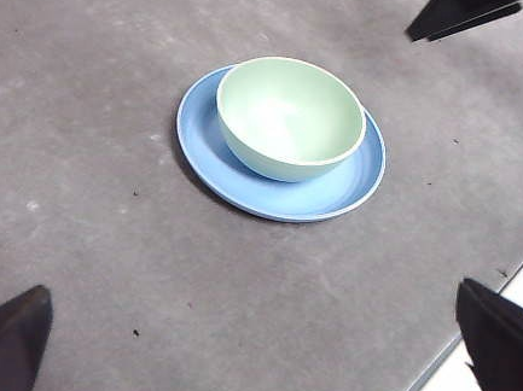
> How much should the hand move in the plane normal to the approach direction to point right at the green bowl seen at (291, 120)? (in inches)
To center the green bowl seen at (291, 120) on the tool axis, the gripper moves 1.4 inches to the right and 3.1 inches down.
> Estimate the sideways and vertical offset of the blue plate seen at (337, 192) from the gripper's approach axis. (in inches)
Move the gripper 2.9 inches to the right and 5.0 inches down.
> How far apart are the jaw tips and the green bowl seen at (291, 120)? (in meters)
About 0.442 meters.
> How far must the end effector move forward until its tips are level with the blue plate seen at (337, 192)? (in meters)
0.355 meters in the pointing direction.
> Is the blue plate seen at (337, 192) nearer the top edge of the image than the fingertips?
Yes.
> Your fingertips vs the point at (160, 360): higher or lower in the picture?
In the picture, the fingertips appear higher than the point at (160, 360).
